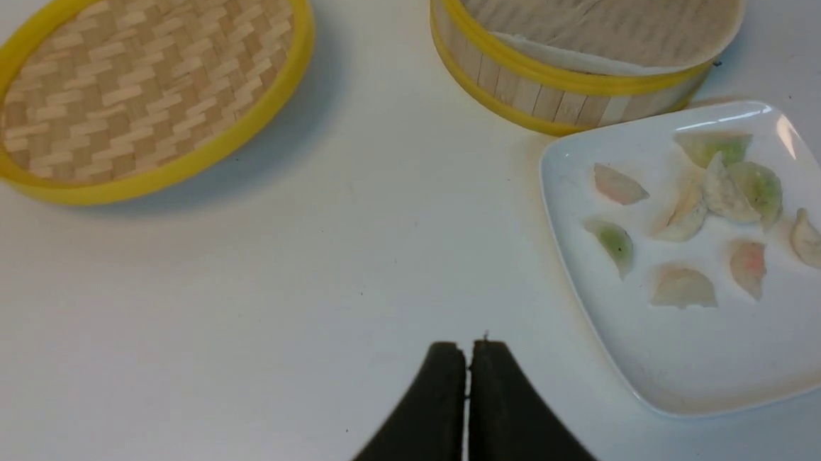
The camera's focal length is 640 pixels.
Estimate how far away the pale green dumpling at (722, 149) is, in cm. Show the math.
Real size ≈ 5.4 cm
Opposite edges: (684, 151), (747, 149)
Size in the image = √((747 − 684)² + (151 − 149)²) = 63 px
Depth = focal length × real size ÷ size in the image = 640 × 5.4 ÷ 63 = 54.9 cm
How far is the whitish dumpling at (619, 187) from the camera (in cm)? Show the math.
Real size ≈ 4.3 cm
Opposite edges: (594, 175), (643, 199)
Size in the image = √((643 − 594)² + (199 − 175)²) = 55 px
Depth = focal length × real size ÷ size in the image = 640 × 4.3 ÷ 55 = 50.0 cm
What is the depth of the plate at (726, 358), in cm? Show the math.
Real size ≈ 23.9 cm
Opposite edges: (669, 114), (779, 399)
Size in the image = √((779 − 669)² + (399 − 114)²) = 305 px
Depth = focal length × real size ÷ size in the image = 640 × 23.9 ÷ 305 = 50.2 cm
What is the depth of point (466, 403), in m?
0.095
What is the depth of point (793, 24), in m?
0.636
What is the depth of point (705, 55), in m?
0.510
